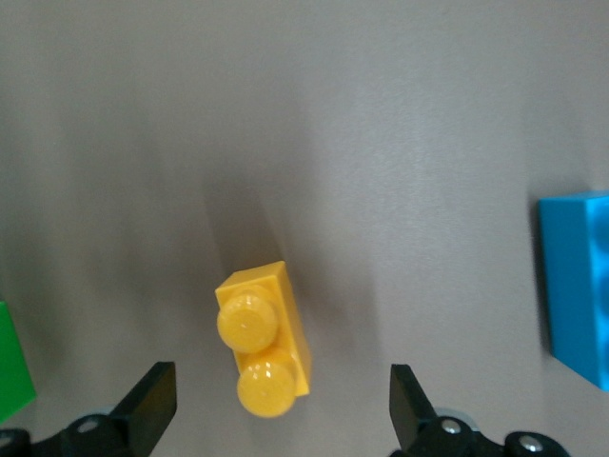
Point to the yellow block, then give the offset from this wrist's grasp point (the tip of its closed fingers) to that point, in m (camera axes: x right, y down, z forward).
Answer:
(261, 339), offset (-0.009, -0.017, -0.006)

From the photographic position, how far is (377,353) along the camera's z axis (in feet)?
0.701

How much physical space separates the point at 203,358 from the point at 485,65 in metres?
0.226

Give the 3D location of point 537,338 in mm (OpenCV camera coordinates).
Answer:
(130, 60, 208)

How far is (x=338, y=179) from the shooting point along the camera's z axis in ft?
0.663

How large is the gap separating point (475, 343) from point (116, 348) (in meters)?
0.212

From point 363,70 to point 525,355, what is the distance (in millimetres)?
183

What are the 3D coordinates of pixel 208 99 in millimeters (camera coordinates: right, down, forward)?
(-54, -72, 200)

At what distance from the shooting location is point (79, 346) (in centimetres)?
22.2

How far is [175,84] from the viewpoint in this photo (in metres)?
0.199

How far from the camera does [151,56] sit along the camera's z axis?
19.8 cm

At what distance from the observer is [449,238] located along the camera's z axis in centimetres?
20.3

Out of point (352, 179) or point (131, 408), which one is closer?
point (131, 408)

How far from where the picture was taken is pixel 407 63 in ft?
0.631

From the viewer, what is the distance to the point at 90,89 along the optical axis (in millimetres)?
202

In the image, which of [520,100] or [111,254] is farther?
[111,254]

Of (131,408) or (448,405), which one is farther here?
(448,405)

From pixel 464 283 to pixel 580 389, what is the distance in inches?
3.65
